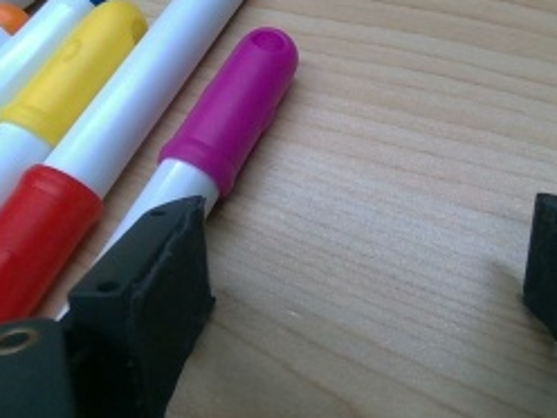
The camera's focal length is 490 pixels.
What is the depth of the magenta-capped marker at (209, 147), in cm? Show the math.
True size: about 1.6 cm
Endpoints: (181, 130), (241, 166)
Size in pixels = sqrt((241 - 181)^2 + (166 - 130)^2) = 70 px
Distance from the camera = focal length * true size / size in pixels = 490 * 1.6 / 70 = 11.2 cm
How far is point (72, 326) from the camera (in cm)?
6.0
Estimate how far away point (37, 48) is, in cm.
12.4
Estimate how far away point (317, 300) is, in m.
0.106
